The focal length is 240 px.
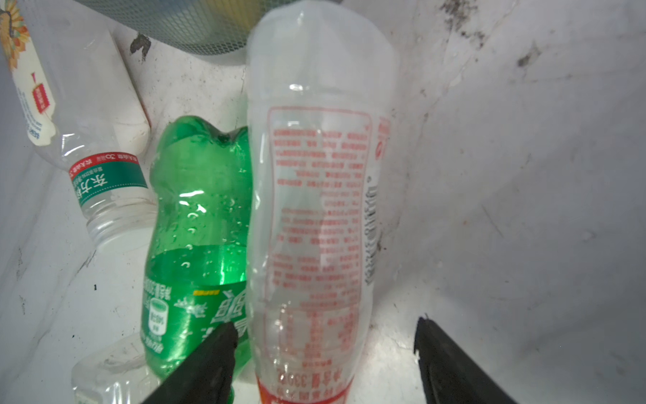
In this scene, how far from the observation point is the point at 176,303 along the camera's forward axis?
10.5 cm

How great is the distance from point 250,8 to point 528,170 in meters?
0.14

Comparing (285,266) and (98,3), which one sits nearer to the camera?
(285,266)

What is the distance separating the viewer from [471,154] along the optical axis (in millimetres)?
107

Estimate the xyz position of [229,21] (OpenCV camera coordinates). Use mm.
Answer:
(-47, -86, 122)

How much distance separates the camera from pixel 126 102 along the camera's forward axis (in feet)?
0.64

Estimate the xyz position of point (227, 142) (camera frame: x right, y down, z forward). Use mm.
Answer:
(-44, -26, 111)

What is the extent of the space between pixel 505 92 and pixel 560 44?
0.076 feet

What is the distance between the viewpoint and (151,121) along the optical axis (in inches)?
8.22

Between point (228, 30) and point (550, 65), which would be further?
point (228, 30)

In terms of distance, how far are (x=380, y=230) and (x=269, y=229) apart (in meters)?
0.06

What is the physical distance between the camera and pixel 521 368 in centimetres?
10.2

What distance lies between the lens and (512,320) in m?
0.10

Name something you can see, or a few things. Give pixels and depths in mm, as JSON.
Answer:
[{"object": "green bottle", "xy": [199, 218], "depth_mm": 109}]

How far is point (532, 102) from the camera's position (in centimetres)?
9.8

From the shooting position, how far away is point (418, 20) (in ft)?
0.38

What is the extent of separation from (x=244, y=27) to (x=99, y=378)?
7.94 inches

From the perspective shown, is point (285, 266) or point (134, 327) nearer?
point (285, 266)
